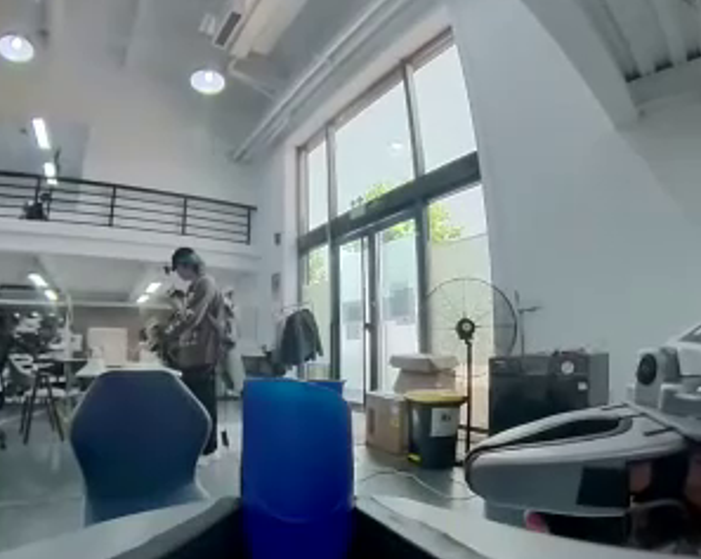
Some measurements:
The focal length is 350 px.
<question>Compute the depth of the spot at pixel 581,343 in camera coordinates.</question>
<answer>Depth: 238.3 cm.</answer>
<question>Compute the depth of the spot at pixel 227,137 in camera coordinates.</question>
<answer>Depth: 646.1 cm.</answer>
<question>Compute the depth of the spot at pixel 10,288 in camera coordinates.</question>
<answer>Depth: 534.6 cm.</answer>
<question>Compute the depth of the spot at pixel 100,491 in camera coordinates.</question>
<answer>Depth: 80.8 cm.</answer>
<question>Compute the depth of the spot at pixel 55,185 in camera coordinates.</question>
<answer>Depth: 485.2 cm.</answer>
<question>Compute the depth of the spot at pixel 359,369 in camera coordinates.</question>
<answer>Depth: 462.8 cm.</answer>
